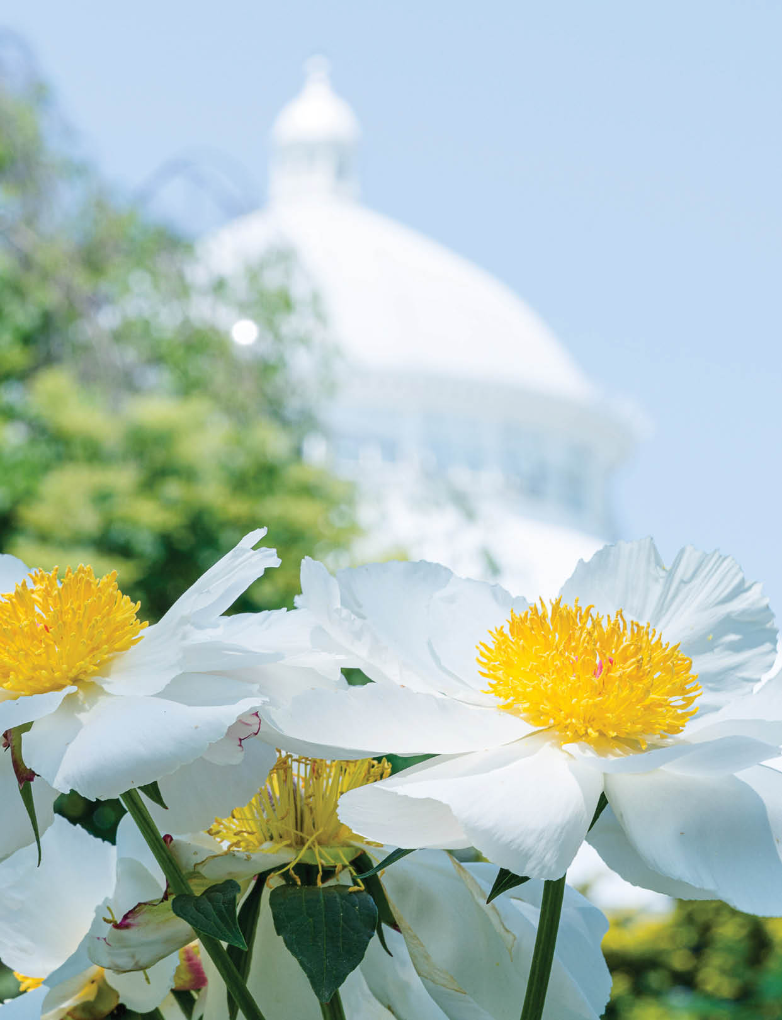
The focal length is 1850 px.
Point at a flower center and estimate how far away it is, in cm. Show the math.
Position in the image: (589, 676)
Opposite edges: (479, 646), (696, 709)
Span in the image = sqrt((696 - 479)**2 + (709 - 646)**2) = 226 px
Real span ~ 6.0 cm
Distance from the camera = focal length * real span / span in the image = 1850 * 6.0 / 226 = 49.1 cm
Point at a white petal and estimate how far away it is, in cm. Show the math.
Position in the image: (492, 804)
Opposite edges: (340, 802), (595, 806)
Span in the image = sqrt((595 - 340)**2 + (806 - 802)**2) = 255 px
Real span ~ 6.1 cm
Distance from the camera = focal length * real span / span in the image = 1850 * 6.1 / 255 = 44.3 cm
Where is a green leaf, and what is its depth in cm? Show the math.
Position in the image: (324, 930)
Opposite edges: (301, 885), (347, 975)
Span in the image = sqrt((347 - 301)**2 + (975 - 885)**2) = 101 px
Real span ~ 2.5 cm
Distance from the camera = focal length * real span / span in the image = 1850 * 2.5 / 101 = 45.8 cm
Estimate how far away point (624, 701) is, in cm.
48.6
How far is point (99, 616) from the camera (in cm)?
50.0
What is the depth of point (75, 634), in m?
0.49
